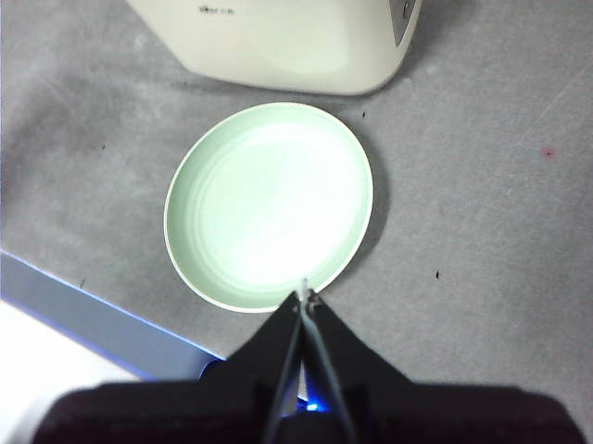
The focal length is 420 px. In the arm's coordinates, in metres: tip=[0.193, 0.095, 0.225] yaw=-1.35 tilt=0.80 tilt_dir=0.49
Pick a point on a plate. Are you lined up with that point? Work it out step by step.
Plate: pixel (269, 203)
Spot straight below the gripper: (374, 356)
Gap right in the picture ≈ -0.090 m
Gap up in the picture ≈ 0.135 m
Picture right, in the arm's axes = (cos(yaw), sin(yaw)) = (cos(-1.35), sin(-1.35)) = (0.219, -0.976)
Picture up, in the arm's axes = (-sin(yaw), cos(yaw)) = (0.976, 0.219)
Move = gap right × picture right + gap up × picture up = -0.090 × (0.219, -0.976) + 0.135 × (0.976, 0.219) = (0.112, 0.117) m
Target = tip + move = (0.193, 0.095) + (0.112, 0.117) = (0.305, 0.212) m
Length of the move = √(0.112² + 0.117²) = 0.162 m
Lined up (within 0.02 m)? 0.162 ≥ 0.02, so no
